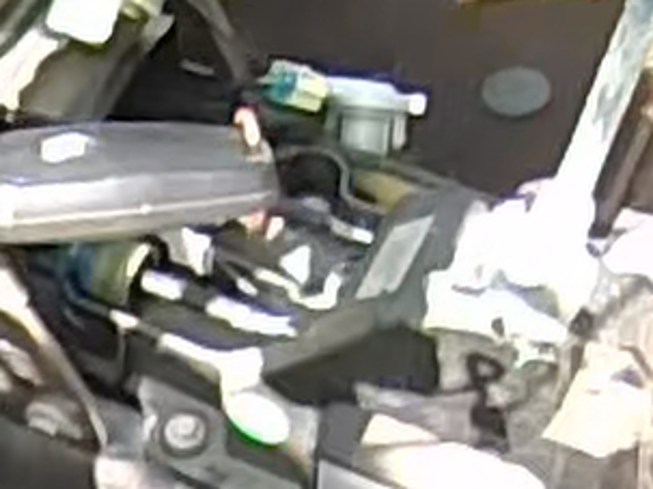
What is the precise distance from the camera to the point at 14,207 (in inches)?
14.28

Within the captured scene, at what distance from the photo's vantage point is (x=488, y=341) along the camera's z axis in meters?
0.620

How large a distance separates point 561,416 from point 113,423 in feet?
0.694

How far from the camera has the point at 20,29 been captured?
2.231ft

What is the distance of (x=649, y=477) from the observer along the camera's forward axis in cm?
67.2

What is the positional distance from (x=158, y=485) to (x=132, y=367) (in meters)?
0.056

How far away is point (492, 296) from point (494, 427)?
6.1 cm

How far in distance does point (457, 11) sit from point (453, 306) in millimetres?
456

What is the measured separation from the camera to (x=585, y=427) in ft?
2.106

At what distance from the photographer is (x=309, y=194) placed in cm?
81.3

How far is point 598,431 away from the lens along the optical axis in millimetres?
639

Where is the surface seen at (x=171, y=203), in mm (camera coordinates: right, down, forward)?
(-33, -9, 367)

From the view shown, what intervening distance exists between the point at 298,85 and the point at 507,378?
0.701ft

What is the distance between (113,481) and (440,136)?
330 millimetres

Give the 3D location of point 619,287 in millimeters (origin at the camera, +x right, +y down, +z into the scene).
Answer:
(111, 16, 658)

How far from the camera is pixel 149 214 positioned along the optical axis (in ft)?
1.200

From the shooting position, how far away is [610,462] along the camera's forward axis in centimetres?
63.6

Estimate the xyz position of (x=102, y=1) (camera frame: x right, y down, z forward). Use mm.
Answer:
(-84, -91, 652)
